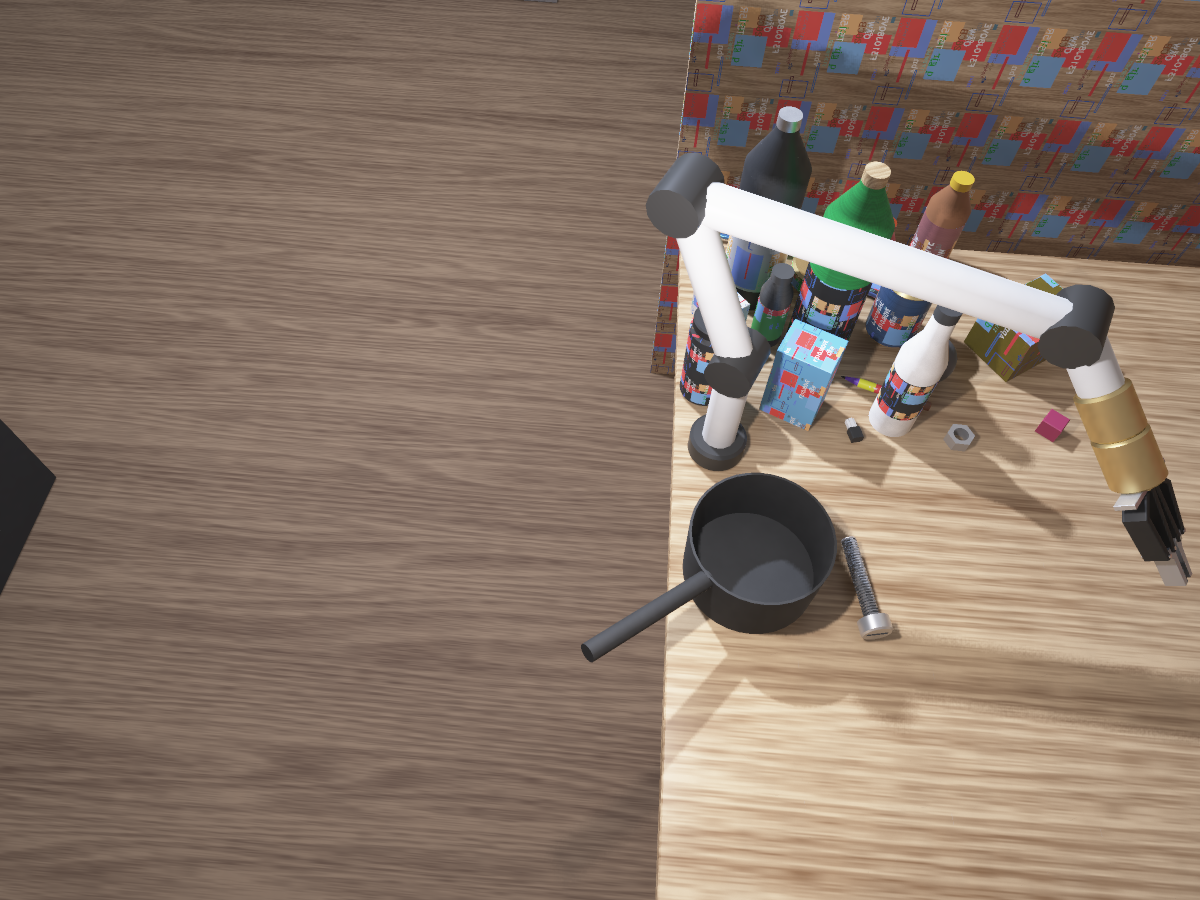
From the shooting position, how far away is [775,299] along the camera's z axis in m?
1.201

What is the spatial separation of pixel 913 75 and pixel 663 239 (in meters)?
0.982

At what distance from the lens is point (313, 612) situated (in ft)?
5.660

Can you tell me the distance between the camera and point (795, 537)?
1112mm

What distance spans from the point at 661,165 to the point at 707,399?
4.771 ft

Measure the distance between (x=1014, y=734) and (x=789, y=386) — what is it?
1.600ft

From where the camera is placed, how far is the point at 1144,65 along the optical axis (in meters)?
1.337

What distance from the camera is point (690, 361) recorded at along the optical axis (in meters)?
1.156

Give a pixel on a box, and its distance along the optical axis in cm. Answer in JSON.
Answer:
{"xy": [802, 374], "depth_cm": 112.3}

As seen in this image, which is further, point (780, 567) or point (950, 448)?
point (950, 448)

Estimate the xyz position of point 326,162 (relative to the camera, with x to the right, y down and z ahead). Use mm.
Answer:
(-756, -795, 2429)

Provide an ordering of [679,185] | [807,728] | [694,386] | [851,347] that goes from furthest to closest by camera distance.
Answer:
[851,347] > [694,386] > [807,728] > [679,185]

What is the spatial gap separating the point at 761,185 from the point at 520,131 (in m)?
1.569

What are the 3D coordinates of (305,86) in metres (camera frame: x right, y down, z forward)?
(-0.874, -1.079, 2.606)

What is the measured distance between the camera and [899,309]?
1220mm

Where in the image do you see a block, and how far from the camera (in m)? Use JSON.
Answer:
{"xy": [1052, 425], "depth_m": 1.188}

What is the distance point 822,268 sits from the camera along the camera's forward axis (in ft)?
3.712

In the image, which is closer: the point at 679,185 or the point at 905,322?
the point at 679,185

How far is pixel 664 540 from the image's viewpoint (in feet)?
6.009
